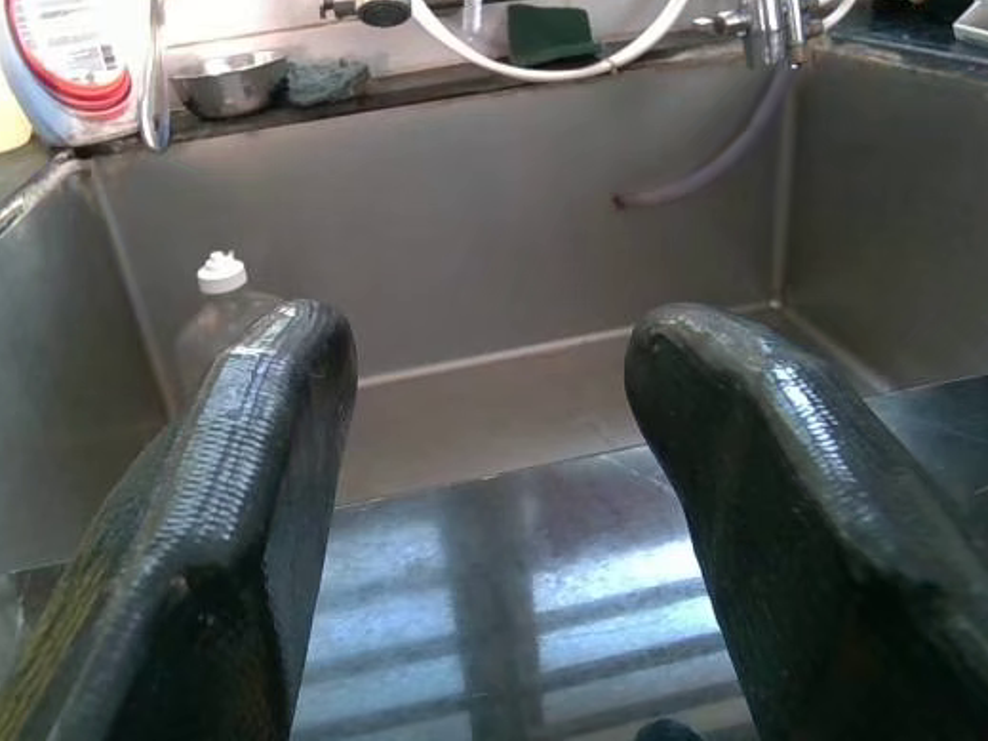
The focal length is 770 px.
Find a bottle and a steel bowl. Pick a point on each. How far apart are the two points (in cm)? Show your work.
Bottle: at (227, 311), depth ~ 46.4 cm
Steel bowl: at (233, 84), depth ~ 51.7 cm
Offset in the image plane ~ 15.0 cm
Depth offset = 51.7 - 46.4 = 5.3 cm
Total distance = sqrt(offset in the image plane**2 + depth offset**2) = sqrt(15.0**2 + 5.3**2) = 15.9 cm
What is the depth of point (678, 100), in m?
0.559
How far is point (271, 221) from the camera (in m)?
0.549
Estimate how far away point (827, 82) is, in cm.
52.6
